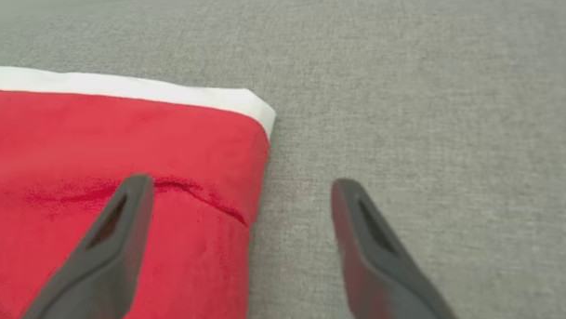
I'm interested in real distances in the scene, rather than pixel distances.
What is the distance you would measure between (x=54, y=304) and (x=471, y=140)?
6.65 inches

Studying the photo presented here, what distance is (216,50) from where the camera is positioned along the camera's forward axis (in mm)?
256

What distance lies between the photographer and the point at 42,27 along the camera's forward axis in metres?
0.318

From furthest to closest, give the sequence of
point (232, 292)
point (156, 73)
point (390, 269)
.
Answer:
1. point (156, 73)
2. point (232, 292)
3. point (390, 269)

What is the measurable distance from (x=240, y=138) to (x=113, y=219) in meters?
0.093

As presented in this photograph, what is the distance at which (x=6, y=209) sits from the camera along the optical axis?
0.162m

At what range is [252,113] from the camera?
192mm

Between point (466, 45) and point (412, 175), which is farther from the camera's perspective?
point (466, 45)

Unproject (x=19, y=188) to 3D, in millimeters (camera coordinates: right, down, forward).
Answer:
(-99, 11, 163)

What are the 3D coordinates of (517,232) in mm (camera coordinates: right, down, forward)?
(83, 26, 168)

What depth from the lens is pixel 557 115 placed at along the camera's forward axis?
0.191 m

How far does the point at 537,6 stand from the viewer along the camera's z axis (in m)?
0.231

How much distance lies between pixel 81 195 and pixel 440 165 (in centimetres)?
13.9

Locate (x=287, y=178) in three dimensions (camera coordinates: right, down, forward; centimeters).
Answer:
(0.2, 0.8, 19.7)

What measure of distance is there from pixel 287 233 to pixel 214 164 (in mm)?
42

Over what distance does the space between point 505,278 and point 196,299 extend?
104mm

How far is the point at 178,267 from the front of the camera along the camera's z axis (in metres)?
0.146

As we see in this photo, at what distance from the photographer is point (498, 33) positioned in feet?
0.733

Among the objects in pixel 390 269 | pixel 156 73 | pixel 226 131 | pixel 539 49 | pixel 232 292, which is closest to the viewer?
pixel 390 269

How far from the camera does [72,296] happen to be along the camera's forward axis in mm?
71

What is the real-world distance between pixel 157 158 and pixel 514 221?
131mm

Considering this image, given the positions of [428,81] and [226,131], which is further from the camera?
[428,81]

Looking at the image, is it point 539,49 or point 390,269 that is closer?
point 390,269
